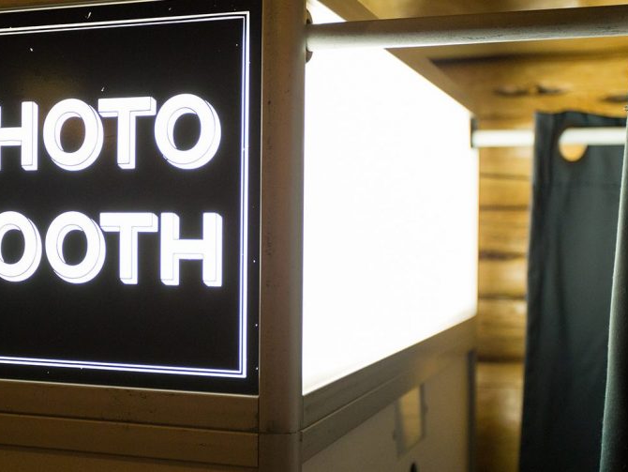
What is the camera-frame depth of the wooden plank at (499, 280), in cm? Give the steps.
Opposite edges: (478, 278), (527, 278)
Physical span across the view: about 16.2 cm
Apparent span = 527 - 478 = 49 px
Focal length: about 910 px
Depth = focal length * physical span / apparent span = 910 * 16.2 / 49 = 300.9 cm
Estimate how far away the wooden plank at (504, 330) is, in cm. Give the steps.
Opposite edges: (501, 299), (501, 360)
Physical span across the view: about 20.1 cm
Apparent span = 360 - 299 = 61 px
Depth = focal length * physical span / apparent span = 910 * 20.1 / 61 = 299.9 cm
